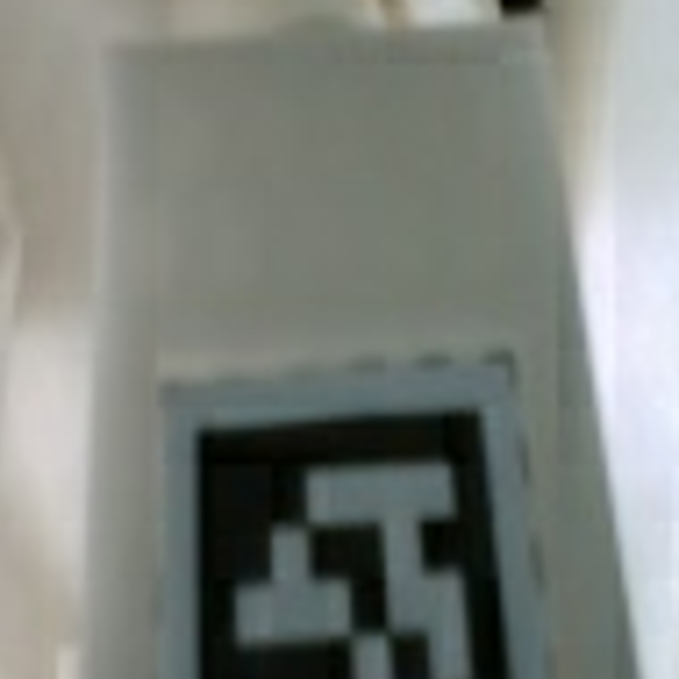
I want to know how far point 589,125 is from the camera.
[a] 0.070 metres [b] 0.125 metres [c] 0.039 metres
[b]

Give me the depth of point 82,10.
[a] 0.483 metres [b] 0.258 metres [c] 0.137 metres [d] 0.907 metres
[c]

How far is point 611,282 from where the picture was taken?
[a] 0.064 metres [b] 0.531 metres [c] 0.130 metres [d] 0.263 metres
[c]

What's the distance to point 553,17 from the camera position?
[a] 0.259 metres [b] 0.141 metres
[b]

